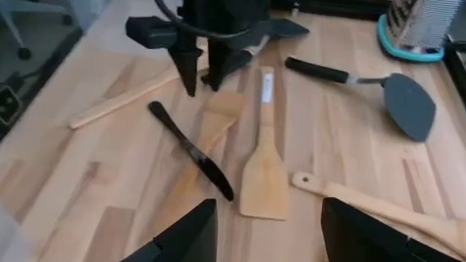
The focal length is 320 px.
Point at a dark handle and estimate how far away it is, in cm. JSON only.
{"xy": [307, 68], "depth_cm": 58.3}
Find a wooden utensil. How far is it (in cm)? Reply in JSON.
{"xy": [265, 178], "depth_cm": 44.0}
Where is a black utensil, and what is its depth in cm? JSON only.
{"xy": [206, 165], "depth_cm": 44.1}
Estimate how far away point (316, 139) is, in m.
0.494
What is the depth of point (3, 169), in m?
0.424
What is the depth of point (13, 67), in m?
1.849
